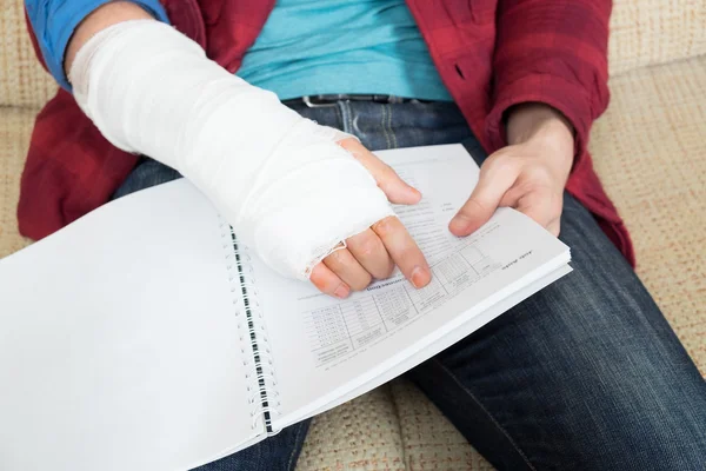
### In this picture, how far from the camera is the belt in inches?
38.7 inches

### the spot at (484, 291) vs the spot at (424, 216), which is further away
the spot at (424, 216)

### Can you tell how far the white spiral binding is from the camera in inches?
31.0 inches

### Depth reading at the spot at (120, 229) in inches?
34.7 inches

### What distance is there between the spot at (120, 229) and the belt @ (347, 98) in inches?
10.1 inches

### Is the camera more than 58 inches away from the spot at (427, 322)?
no

